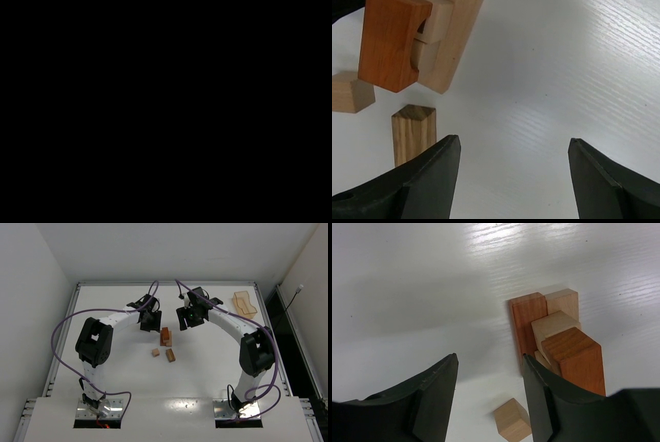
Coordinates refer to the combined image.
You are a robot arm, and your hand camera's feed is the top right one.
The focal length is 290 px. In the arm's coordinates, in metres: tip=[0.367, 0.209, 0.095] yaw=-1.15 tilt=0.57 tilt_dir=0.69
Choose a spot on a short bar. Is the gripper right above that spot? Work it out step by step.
Short bar: at (414, 131)
Where the gripper would land: (533, 88)
Gap right in the picture ≈ -0.101 m
Gap up in the picture ≈ -0.035 m
Picture right, in the arm's axes = (cos(yaw), sin(yaw)) = (cos(-1.15), sin(-1.15)) = (0.408, -0.913)
Picture up, in the arm's axes = (-sin(yaw), cos(yaw)) = (0.913, 0.408)
Move = gap right × picture right + gap up × picture up = -0.101 × (0.408, -0.913) + (-0.035) × (0.913, 0.408) = (-0.073, 0.078) m
Goal = tip + move = (0.367, 0.209) + (-0.073, 0.078) = (0.294, 0.287) m
Distance to move = √((-0.073)² + 0.078²) = 0.107 m
Lined up (within 0.02 m)? 0.107 ≥ 0.02, so no
